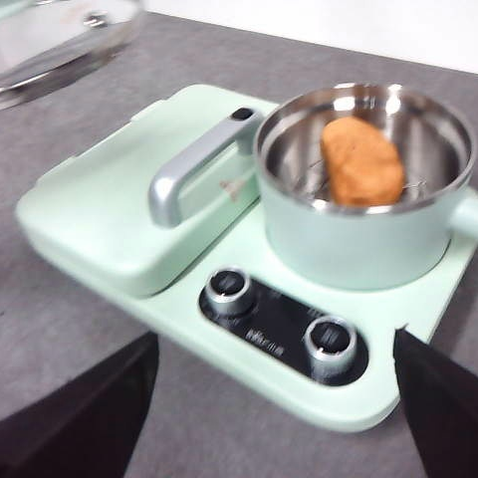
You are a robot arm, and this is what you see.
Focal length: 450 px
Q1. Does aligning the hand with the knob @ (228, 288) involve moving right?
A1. No.

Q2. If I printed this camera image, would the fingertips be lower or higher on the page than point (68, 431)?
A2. Higher.

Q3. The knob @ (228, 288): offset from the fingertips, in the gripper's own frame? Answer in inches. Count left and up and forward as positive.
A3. 1.3, -3.2, 7.3

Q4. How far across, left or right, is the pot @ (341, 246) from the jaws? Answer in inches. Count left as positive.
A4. -1.7

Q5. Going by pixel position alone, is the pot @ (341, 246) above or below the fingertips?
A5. Above.

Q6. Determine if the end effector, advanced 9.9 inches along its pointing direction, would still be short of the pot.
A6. No.

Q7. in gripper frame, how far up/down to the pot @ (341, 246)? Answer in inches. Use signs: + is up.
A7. -1.7

